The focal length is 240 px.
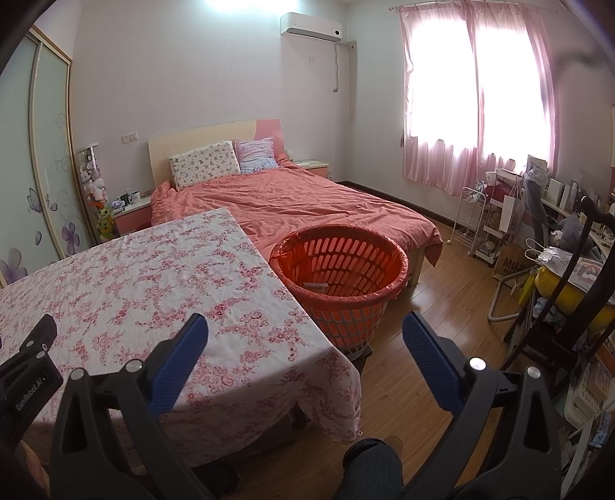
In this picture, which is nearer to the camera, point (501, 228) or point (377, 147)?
point (501, 228)

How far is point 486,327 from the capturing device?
3.490 ft

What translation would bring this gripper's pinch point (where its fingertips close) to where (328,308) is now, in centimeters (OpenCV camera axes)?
(3.5, 5.4, 23.9)

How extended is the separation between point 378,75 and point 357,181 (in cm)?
158.8

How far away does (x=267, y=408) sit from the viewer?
0.880ft

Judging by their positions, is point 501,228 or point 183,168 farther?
point 183,168

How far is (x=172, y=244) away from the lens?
0.51 m

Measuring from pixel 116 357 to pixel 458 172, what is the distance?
8.618ft

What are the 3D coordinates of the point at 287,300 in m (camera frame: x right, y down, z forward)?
(-0.028, 0.075, 0.352)

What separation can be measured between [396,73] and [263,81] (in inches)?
62.73

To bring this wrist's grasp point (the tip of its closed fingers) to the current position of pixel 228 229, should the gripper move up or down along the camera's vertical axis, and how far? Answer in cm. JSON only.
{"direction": "up", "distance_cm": 9.1}

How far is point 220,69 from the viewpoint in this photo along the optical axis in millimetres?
1847

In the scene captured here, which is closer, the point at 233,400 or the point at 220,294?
the point at 233,400

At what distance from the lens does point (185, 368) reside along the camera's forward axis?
0.08m

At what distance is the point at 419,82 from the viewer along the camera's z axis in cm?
188.5

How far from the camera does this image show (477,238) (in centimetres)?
174.0

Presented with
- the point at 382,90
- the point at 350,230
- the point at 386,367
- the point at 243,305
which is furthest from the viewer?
the point at 382,90

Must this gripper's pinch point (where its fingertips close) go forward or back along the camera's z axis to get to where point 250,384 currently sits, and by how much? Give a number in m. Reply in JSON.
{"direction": "forward", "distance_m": 0.103}

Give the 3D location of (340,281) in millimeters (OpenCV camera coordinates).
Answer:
(96, 83, 647)

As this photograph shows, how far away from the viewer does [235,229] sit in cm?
56.8

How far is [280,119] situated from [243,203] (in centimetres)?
159.9

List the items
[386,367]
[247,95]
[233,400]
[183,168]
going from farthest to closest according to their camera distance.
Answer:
[247,95]
[183,168]
[386,367]
[233,400]

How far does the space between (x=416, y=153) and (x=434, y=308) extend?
1832mm

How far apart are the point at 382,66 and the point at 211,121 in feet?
7.21

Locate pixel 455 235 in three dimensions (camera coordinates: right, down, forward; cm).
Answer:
(148.8, -15.8, 201.7)

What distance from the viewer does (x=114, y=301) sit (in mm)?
329

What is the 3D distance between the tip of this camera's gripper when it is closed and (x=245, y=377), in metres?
0.17
